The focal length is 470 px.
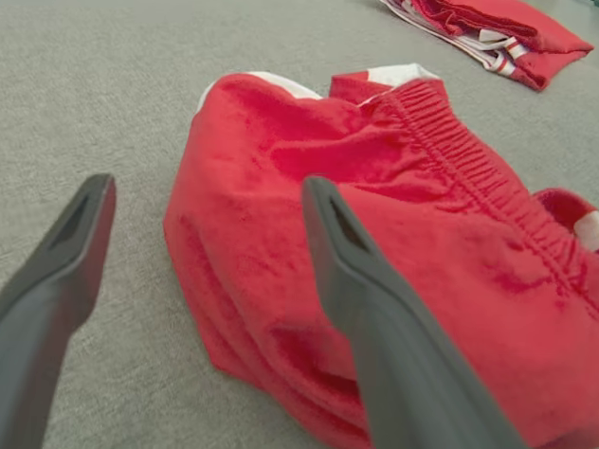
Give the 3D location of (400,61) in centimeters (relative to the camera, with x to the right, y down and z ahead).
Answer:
(8.0, -13.1, 38.0)

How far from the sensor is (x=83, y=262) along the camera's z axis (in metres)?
0.078

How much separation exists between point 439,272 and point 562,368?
1.52 inches

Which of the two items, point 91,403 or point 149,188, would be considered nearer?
point 91,403

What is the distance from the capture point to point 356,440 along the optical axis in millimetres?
156

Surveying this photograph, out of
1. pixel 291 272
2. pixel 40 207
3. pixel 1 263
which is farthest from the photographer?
pixel 40 207

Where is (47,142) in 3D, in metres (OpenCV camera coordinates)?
(-0.123, -0.040, 0.206)

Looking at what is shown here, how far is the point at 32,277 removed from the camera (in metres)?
0.071

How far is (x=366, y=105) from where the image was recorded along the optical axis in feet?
0.613

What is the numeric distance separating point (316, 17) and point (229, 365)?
1.120ft

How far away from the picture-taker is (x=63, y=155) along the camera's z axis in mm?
204

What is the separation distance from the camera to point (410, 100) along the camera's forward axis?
183mm

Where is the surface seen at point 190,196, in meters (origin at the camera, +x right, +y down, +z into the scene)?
(-0.035, -0.009, 0.149)

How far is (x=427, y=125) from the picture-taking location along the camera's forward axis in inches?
7.05

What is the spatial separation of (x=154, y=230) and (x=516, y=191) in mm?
135

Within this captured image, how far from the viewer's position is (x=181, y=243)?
0.160 metres

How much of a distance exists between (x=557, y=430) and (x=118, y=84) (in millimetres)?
247

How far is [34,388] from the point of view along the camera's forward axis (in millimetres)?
63

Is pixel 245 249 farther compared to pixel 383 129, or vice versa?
pixel 383 129

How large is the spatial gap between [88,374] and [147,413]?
0.077ft

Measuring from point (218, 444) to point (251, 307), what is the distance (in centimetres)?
5.6

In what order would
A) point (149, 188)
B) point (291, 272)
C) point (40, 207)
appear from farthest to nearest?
1. point (149, 188)
2. point (40, 207)
3. point (291, 272)

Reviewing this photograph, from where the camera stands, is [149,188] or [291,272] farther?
[149,188]
